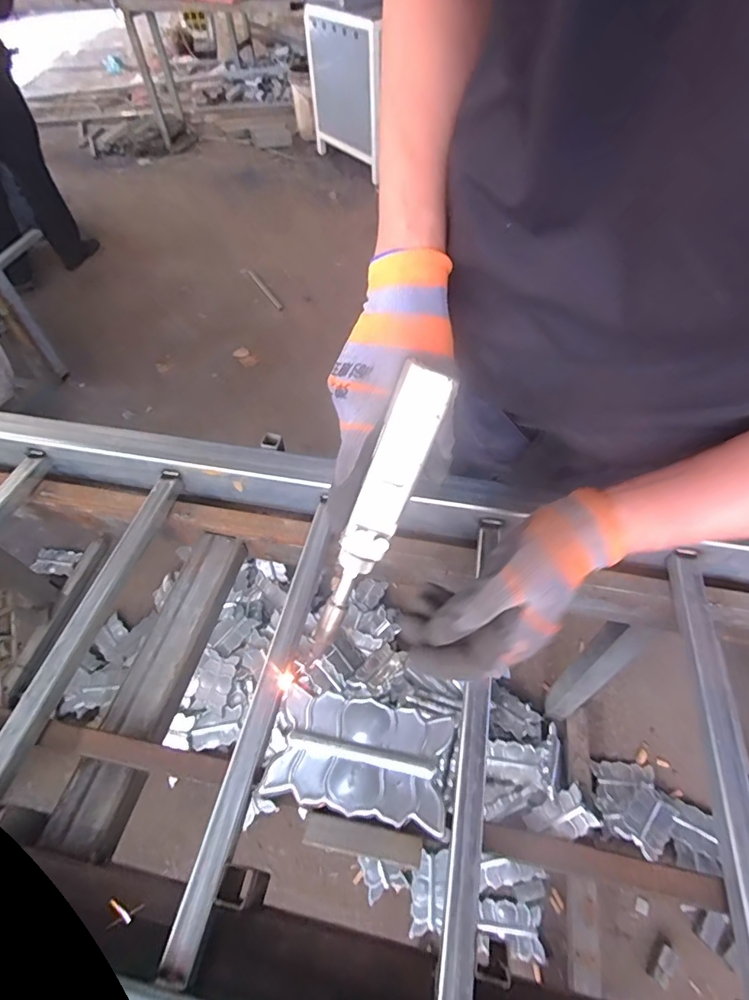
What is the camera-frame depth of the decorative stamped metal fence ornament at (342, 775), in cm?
35.4
